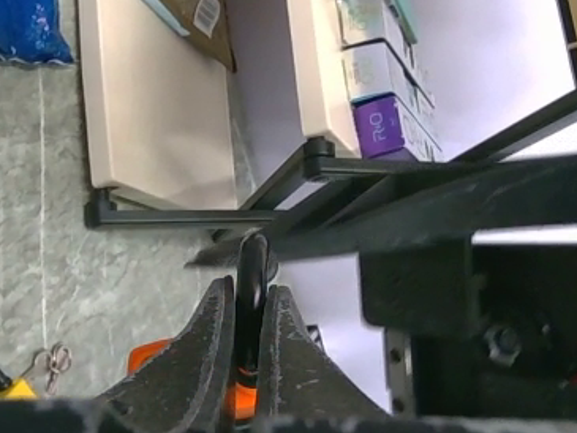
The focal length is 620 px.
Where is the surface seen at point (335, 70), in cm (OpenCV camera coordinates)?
(3.9, -12.0, 50.9)

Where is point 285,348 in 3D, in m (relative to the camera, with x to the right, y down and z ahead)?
(-0.001, 0.021, 0.100)

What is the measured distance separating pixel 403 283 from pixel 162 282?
1.422 feet

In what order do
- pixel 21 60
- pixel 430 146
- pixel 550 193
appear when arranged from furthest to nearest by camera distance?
pixel 430 146 → pixel 21 60 → pixel 550 193

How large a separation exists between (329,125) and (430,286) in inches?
10.01

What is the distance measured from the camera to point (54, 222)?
501 mm

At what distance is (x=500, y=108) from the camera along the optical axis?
0.81 meters

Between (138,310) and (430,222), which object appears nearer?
(430,222)

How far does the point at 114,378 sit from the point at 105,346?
0.03m

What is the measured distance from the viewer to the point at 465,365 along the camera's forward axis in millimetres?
218

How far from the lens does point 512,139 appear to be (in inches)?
18.19

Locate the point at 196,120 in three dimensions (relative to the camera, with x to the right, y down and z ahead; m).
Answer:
(-0.102, -0.106, 0.687)

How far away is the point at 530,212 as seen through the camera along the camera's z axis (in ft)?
0.57

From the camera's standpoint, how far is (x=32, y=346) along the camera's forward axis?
0.46m

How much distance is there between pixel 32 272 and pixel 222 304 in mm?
392

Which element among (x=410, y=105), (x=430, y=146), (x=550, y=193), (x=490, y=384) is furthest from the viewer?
(x=430, y=146)

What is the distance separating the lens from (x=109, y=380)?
0.53m

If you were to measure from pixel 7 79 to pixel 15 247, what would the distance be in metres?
0.13

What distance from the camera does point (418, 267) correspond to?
0.22 metres

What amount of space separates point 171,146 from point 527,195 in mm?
493

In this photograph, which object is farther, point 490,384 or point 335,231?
point 490,384

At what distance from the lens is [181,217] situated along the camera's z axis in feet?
1.81
